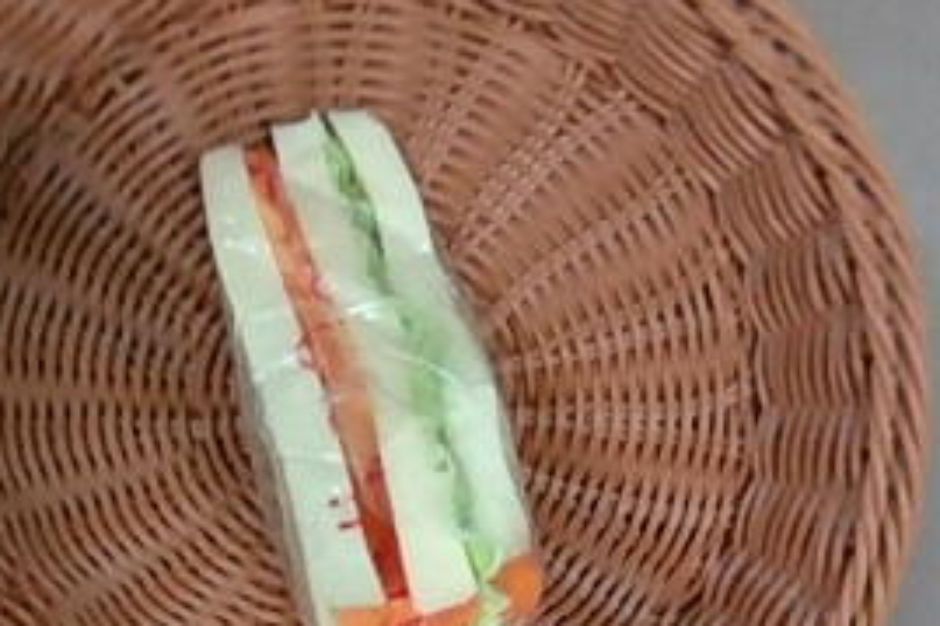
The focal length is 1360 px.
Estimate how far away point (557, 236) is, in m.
0.36
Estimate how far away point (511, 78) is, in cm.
35.3
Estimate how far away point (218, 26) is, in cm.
34.9
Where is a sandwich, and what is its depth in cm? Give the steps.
Position in the image: (372, 396)
Opposite edges: (257, 430), (490, 368)
Span in the image = √((490 − 257)² + (430 − 368)²) = 241 px
Physical span ≈ 5.0 cm
Distance = focal length × physical span ÷ span in the image = 1360 × 5.0 ÷ 241 = 28.2 cm
